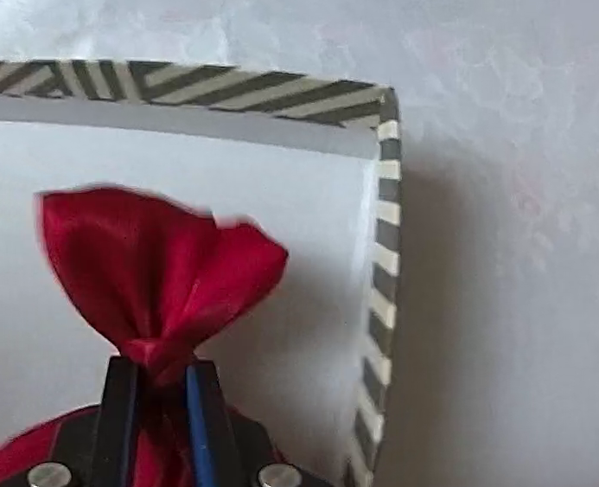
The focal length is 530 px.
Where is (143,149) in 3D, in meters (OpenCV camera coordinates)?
(-0.054, -0.034, 0.180)

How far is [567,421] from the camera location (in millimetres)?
146

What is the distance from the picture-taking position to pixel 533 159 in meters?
0.181

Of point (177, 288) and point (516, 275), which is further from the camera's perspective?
point (516, 275)

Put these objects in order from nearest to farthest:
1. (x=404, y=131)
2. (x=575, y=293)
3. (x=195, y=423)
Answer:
(x=195, y=423) < (x=575, y=293) < (x=404, y=131)

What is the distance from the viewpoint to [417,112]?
18.9 cm

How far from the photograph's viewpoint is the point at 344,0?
193 millimetres

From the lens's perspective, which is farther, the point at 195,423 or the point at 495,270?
the point at 495,270

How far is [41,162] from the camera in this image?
0.586 feet

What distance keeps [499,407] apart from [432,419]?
0.022m

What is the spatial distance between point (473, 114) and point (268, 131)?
0.259 ft

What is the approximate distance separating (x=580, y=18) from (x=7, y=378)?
0.265m

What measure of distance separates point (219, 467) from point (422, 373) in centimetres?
8.7

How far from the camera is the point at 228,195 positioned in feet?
0.566

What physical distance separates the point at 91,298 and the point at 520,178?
0.483ft

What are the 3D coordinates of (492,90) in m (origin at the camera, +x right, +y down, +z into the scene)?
(0.077, -0.057, 0.191)

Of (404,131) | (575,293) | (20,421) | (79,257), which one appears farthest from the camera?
(404,131)

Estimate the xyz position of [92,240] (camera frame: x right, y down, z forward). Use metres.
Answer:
(-0.049, -0.001, 0.119)

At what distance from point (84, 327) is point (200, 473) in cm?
9.1

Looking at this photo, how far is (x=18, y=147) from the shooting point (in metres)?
0.182

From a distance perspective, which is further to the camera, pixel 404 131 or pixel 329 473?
pixel 404 131

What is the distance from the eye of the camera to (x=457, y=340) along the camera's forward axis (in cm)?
15.6

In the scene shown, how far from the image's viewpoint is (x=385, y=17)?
19.3 centimetres
